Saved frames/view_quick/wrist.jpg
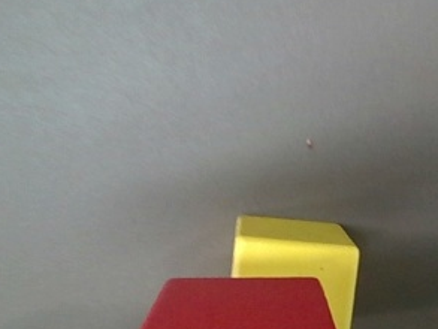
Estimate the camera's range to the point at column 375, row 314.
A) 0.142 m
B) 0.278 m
B)
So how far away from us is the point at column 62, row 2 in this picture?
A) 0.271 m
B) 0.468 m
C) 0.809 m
A)
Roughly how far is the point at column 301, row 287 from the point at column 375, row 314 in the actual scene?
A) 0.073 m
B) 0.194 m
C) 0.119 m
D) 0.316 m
C)
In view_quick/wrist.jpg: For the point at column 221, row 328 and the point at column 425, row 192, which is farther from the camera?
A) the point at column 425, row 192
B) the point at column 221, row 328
A)
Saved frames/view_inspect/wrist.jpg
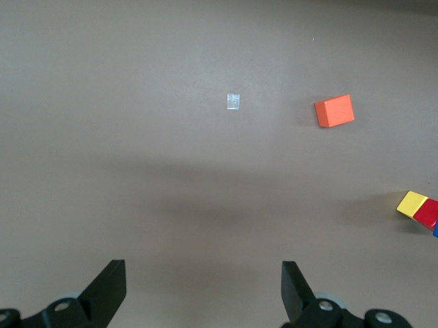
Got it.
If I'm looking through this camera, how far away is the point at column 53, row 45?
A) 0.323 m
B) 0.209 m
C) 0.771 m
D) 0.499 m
D)
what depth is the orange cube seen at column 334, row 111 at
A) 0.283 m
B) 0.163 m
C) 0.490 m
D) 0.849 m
C)
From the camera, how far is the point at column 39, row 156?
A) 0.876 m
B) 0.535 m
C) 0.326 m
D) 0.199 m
B)
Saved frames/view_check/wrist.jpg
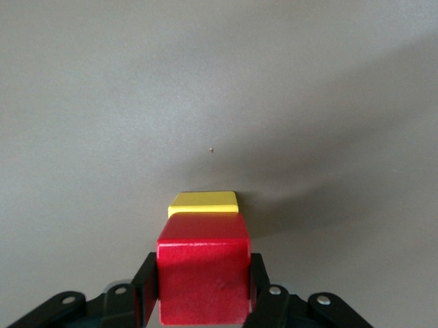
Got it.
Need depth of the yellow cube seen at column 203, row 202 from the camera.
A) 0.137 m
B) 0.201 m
B)
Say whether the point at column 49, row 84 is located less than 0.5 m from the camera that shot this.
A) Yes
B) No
A)
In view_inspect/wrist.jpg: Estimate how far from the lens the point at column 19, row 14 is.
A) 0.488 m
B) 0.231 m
A)
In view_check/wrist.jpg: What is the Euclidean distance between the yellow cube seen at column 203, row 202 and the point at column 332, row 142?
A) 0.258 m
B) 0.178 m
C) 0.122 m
C)
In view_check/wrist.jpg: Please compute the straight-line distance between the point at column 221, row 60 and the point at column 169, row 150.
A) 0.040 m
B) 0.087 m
B)
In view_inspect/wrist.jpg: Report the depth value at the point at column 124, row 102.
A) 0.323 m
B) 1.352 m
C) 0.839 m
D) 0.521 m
D)
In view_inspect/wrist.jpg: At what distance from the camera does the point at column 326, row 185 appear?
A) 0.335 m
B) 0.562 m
B)
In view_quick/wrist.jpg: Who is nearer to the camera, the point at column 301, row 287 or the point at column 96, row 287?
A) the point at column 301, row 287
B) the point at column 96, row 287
A)
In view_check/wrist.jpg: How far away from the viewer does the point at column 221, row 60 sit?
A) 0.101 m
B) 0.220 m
B)
